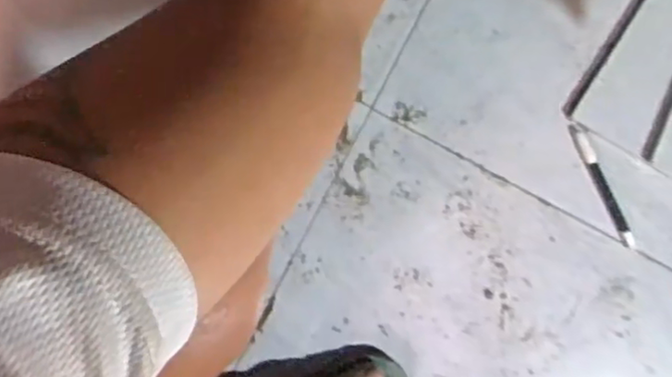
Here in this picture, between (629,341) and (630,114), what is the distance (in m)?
0.24

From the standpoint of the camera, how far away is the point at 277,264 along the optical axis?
0.65 m

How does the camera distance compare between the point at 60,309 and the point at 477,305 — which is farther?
the point at 477,305

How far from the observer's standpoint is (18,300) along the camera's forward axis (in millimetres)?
120

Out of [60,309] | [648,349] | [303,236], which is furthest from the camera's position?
[648,349]

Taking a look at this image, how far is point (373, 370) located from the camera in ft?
2.16

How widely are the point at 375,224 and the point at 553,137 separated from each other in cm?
20.9

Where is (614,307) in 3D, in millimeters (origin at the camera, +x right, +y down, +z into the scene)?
(276, 117, 714)

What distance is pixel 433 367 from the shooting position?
0.69m

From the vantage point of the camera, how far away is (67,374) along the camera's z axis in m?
0.13

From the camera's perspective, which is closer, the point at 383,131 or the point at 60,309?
the point at 60,309

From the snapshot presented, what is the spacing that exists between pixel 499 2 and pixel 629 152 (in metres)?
0.21

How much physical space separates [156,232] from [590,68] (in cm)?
65.3

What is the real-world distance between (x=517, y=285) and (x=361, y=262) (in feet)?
0.54

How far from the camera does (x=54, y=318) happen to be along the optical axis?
12.6cm

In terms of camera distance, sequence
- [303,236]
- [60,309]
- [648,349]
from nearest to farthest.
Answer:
[60,309] < [303,236] < [648,349]

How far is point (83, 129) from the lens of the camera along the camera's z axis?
0.15 m

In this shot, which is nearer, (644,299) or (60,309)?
(60,309)

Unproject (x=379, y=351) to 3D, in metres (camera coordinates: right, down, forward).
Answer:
(0.038, 0.166, 0.674)

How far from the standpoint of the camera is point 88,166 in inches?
5.50

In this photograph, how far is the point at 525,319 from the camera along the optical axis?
2.312 feet

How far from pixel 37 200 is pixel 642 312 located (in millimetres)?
700

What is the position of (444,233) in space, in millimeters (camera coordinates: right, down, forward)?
(107, 44, 683)
